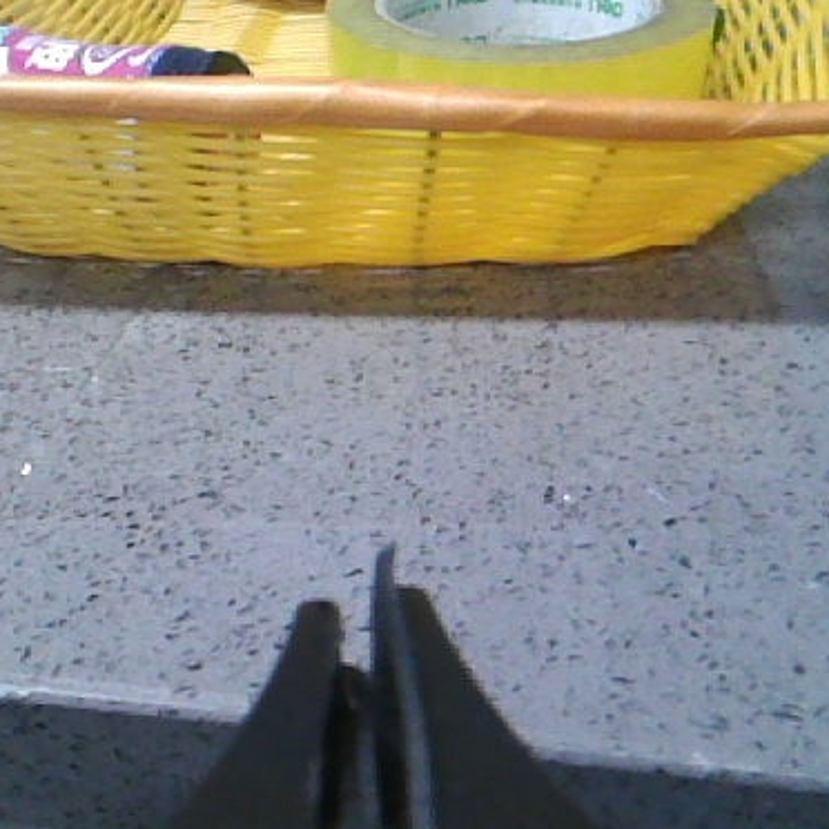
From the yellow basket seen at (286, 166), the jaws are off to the right as seen in the photo.
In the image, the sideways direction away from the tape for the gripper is left.
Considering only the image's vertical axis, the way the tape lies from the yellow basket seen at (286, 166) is up.
